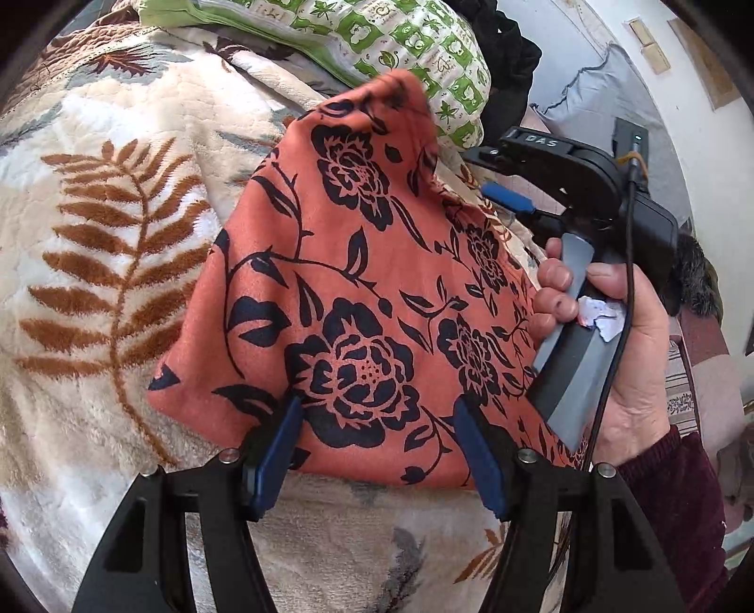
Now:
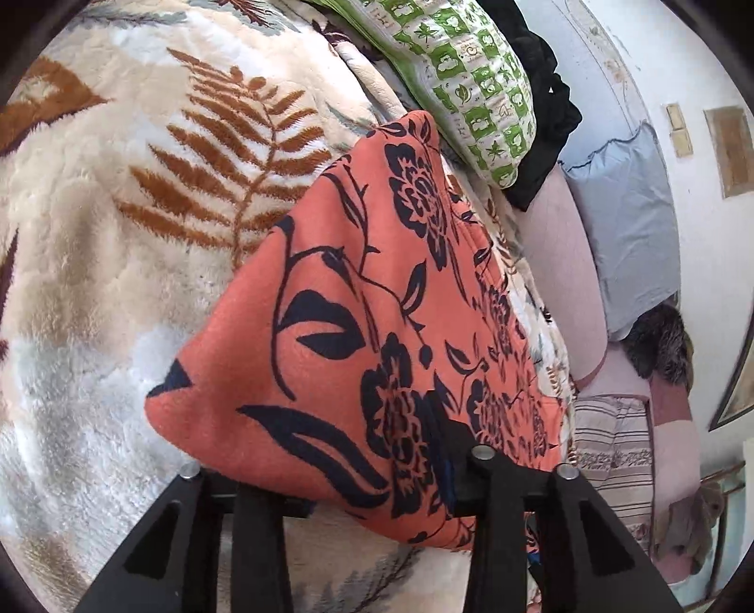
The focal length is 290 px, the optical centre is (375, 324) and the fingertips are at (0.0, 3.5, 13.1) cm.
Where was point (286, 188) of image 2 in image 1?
[164, 266]
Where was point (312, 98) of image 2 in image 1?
[189, 139]
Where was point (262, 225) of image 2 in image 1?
[140, 322]
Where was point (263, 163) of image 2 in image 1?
[134, 248]
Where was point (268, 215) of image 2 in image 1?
[144, 309]
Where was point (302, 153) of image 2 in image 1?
[179, 213]
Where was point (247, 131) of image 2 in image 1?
[115, 219]
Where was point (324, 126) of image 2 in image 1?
[212, 162]
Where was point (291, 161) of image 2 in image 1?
[168, 228]
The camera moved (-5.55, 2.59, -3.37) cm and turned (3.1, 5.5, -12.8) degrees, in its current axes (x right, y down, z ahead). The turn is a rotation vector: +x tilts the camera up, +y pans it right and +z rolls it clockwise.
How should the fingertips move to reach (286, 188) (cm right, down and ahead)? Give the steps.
In image 1: (164, 266)
Lens distortion: too large to triangulate
Estimated depth ≈ 13.2 cm
Right of the camera ≈ -4.6 cm
Down from the camera ≈ -7.0 cm
From the fingertips = (right, down, depth) - fingertips = (-4.6, -7.0, 13.2) - (0.0, 3.5, 13.1) = (-4.6, -10.5, 0.1) cm
Between the fingers? no
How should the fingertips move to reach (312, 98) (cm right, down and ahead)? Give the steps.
In image 1: (189, 139)
Lens distortion: too large to triangulate
Estimated depth ≈ 15.4 cm
Right of the camera ≈ -4.4 cm
Down from the camera ≈ -15.9 cm
From the fingertips = (right, down, depth) - fingertips = (-4.4, -15.9, 15.4) - (0.0, 3.5, 13.1) = (-4.4, -19.4, 2.3) cm
Between the fingers? no
